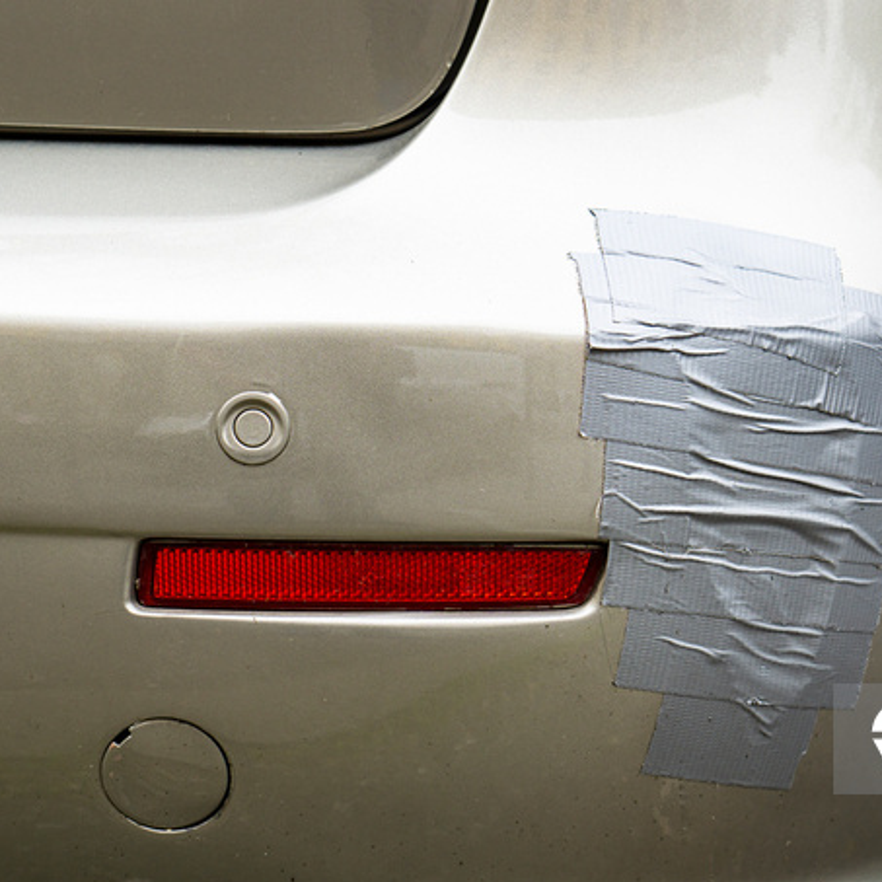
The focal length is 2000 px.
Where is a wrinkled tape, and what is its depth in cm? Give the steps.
Location: (746, 479)
Opposite edges: (738, 230), (754, 783)
Size in pixels = √((754 − 738)² + (783 − 230)²) = 553 px
Real size ≈ 23.2 cm
Distance = focal length × real size ÷ size in pixels = 2000 × 23.2 ÷ 553 = 83.9 cm
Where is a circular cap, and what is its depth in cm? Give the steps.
Location: (164, 773)
Opposite edges: (100, 762), (226, 787)
Size in pixels = √((226 − 100)² + (787 − 762)²) = 128 px
Real size ≈ 5.5 cm
Distance = focal length × real size ÷ size in pixels = 2000 × 5.5 ÷ 128 = 85.9 cm
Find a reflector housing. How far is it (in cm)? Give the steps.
Location: (363, 577)
Opposite edges: (141, 577), (596, 577)
Size in pixels = 596 − 141 = 455 px
Real size ≈ 18.9 cm
Distance = focal length × real size ÷ size in pixels = 2000 × 18.9 ÷ 455 = 83.1 cm
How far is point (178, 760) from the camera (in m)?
0.844
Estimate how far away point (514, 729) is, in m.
0.847
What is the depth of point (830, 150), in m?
0.849
